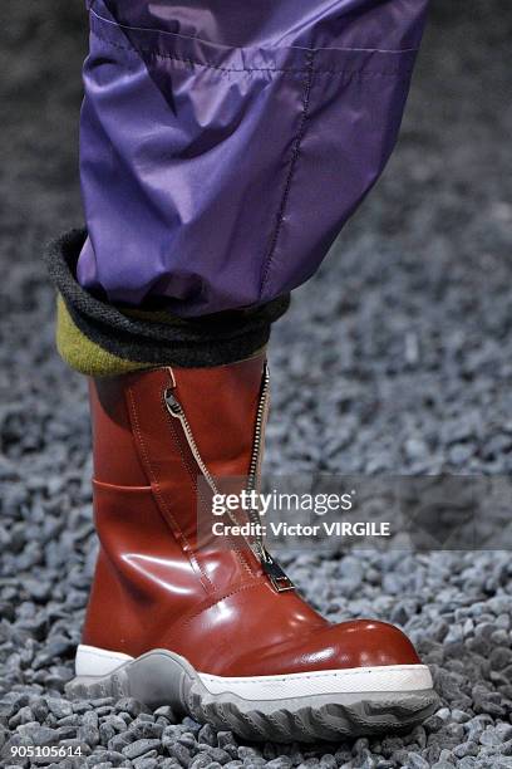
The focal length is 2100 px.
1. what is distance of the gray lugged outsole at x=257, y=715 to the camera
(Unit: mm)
1663 mm.
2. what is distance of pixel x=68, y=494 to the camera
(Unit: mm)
2372 mm.
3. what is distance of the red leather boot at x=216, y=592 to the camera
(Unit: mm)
1746 mm.
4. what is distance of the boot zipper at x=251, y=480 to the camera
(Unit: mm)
1794 mm.
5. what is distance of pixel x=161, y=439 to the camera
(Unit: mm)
1754 mm.
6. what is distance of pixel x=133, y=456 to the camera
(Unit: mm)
1773 mm.
